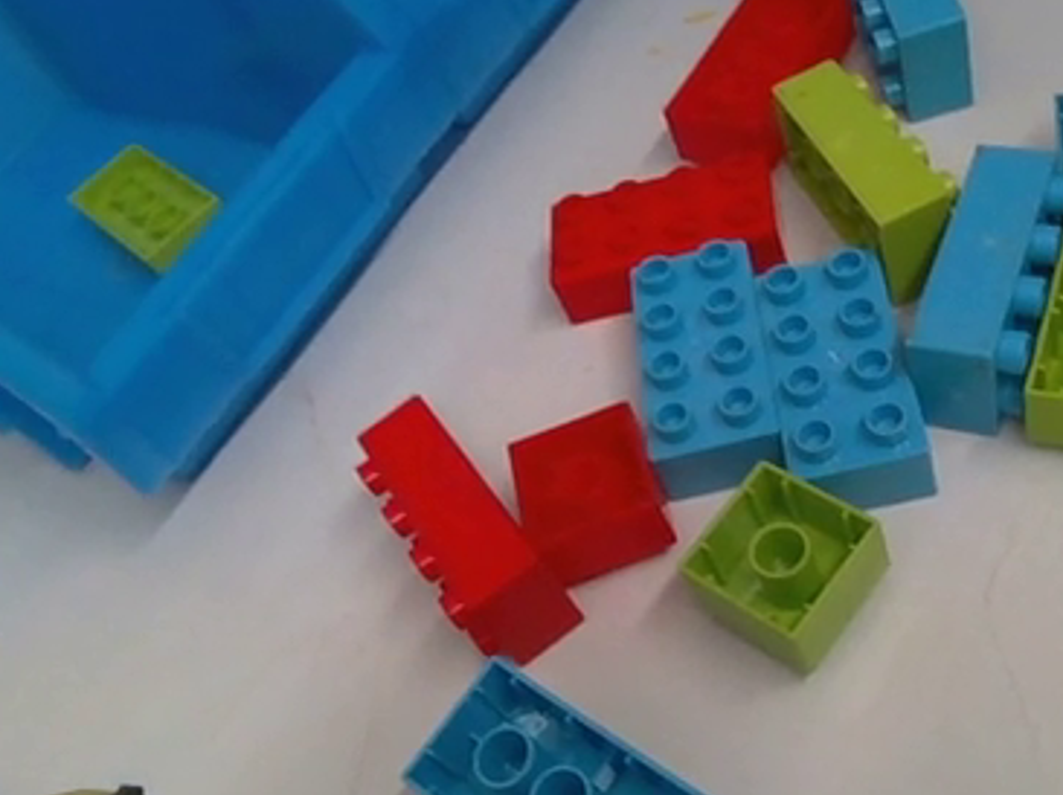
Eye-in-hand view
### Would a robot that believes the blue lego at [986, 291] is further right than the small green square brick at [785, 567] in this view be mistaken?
No.

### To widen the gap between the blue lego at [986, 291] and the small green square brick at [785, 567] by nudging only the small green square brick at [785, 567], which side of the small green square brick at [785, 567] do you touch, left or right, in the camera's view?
Right.

